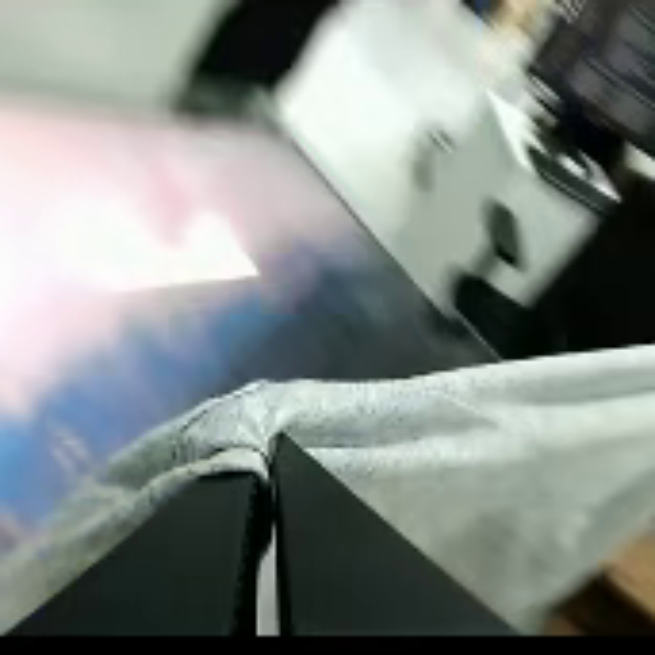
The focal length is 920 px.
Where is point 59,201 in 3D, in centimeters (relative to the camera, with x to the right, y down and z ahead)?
(-31.0, -14.7, 104.6)

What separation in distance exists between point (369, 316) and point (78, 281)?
443 millimetres

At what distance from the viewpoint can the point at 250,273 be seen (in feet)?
3.852

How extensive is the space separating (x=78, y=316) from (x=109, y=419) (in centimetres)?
13.1

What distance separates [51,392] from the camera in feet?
2.784

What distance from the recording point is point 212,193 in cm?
125.8

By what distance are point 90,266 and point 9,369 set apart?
19.8 centimetres

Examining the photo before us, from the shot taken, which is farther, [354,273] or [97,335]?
[354,273]

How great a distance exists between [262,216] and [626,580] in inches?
25.86

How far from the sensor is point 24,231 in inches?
38.36

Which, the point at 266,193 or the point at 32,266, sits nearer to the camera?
the point at 32,266

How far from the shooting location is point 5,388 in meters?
0.821

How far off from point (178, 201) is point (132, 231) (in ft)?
0.410

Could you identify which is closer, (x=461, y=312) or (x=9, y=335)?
(x=9, y=335)

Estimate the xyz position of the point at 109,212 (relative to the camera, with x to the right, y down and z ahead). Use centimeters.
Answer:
(-26.1, -13.8, 108.9)

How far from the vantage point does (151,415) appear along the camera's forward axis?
90.2 centimetres

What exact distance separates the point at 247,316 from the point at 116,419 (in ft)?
0.909

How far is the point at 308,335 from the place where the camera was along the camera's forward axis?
115.4 centimetres

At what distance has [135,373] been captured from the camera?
3.049 feet

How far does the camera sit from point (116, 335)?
3.121ft

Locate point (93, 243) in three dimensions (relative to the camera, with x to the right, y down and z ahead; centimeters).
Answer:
(-26.5, -9.6, 103.2)
